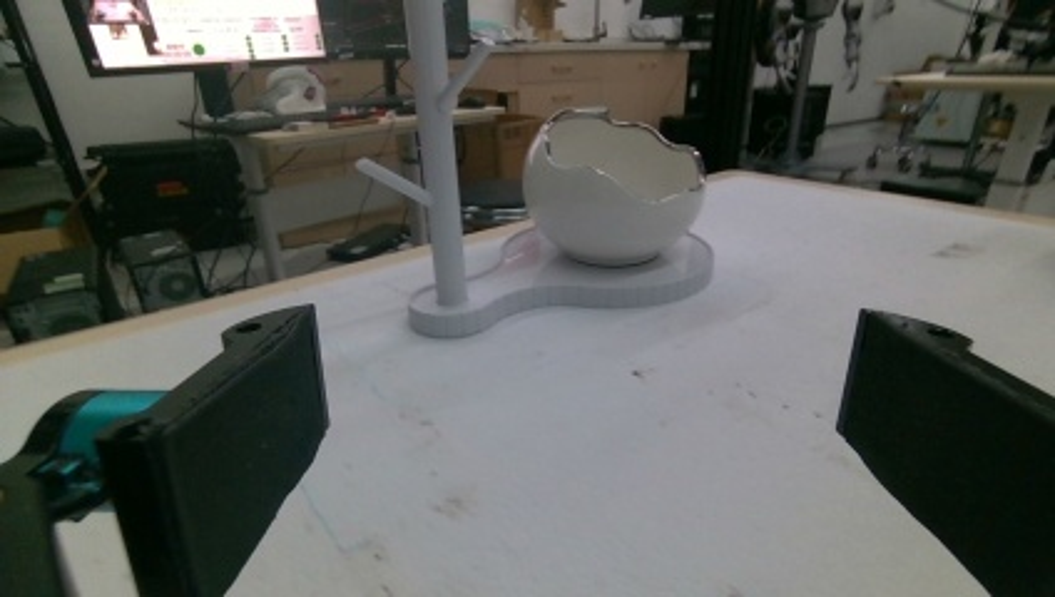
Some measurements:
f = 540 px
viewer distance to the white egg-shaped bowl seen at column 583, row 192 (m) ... 0.356
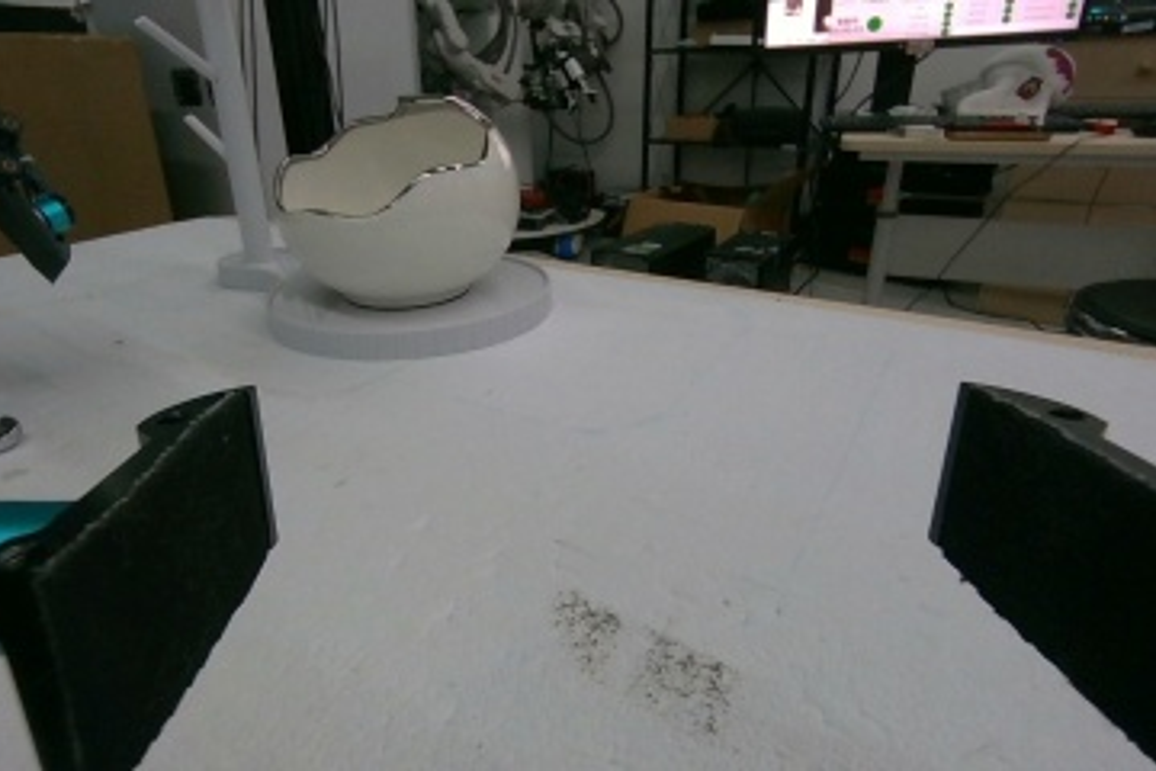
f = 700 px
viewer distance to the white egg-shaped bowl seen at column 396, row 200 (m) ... 0.329
